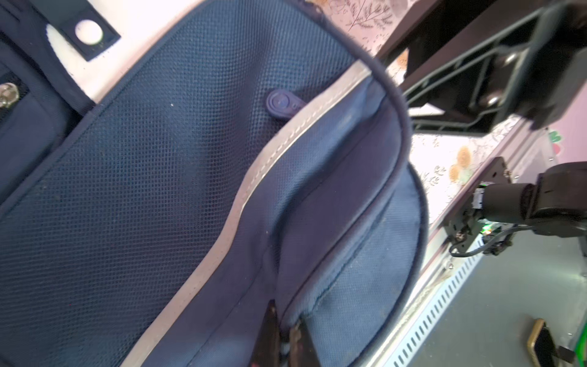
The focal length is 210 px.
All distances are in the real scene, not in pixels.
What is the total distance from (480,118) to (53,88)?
0.828 feet

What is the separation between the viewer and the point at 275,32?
105 mm

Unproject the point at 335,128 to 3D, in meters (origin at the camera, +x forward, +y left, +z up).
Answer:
(0.090, -0.022, 0.026)

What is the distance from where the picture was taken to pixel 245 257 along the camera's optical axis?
0.394 ft

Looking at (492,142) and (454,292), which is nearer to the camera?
(454,292)

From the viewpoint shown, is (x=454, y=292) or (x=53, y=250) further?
(x=454, y=292)

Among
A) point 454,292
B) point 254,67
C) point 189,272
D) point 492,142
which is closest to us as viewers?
point 254,67

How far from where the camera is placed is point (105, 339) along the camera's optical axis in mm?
124

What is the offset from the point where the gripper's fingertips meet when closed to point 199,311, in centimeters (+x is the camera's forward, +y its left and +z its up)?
(3.0, 5.1, -1.6)

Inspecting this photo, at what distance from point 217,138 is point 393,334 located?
366 millimetres

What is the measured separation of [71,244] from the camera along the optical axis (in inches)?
4.62

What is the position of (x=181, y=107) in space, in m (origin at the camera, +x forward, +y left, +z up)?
(0.121, 0.061, 0.047)

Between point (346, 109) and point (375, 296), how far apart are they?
86mm

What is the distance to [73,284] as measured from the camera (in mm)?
119

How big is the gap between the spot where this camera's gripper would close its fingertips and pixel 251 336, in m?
0.028

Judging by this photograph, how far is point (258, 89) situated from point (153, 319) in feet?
0.477

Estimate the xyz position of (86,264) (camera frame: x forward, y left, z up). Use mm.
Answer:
(120, 116, -39)

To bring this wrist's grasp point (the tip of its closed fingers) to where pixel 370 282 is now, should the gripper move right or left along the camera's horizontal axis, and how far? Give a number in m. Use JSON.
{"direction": "right", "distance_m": 0.044}

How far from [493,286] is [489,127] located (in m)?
0.450

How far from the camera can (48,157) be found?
0.115 m

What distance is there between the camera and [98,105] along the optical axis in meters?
0.117

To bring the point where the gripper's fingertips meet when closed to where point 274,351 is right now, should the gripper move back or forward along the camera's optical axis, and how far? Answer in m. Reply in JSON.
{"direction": "back", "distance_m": 0.029}

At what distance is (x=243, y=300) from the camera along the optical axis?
11.7cm

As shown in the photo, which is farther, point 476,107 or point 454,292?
point 454,292

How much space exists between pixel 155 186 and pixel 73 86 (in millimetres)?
73

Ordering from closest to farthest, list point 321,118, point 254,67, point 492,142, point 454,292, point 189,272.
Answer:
point 321,118 → point 254,67 → point 189,272 → point 454,292 → point 492,142

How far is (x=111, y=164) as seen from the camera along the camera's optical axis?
0.119 m
